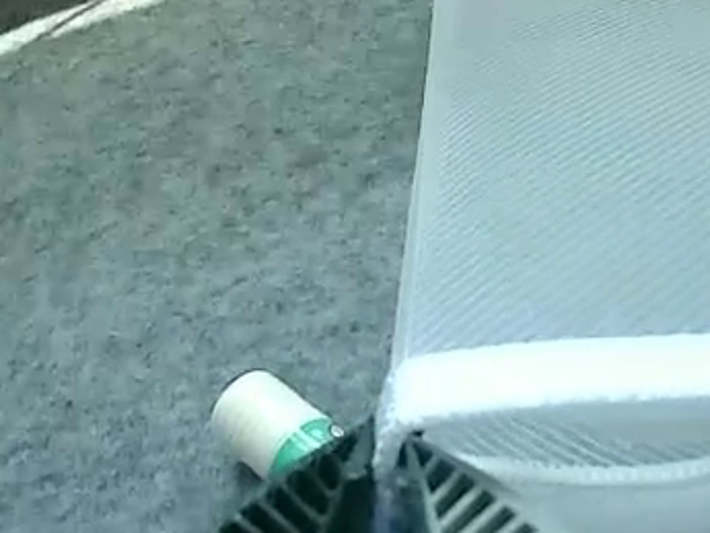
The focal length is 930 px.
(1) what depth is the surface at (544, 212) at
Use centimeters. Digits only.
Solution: 22.1
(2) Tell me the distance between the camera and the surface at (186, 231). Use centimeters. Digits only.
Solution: 26.8
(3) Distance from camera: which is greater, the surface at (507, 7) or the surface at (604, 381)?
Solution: surface at (507, 7)
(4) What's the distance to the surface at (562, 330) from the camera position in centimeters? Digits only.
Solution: 19.6
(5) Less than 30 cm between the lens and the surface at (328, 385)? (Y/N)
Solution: Y.
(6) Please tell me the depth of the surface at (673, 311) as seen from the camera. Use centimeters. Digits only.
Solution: 19.4
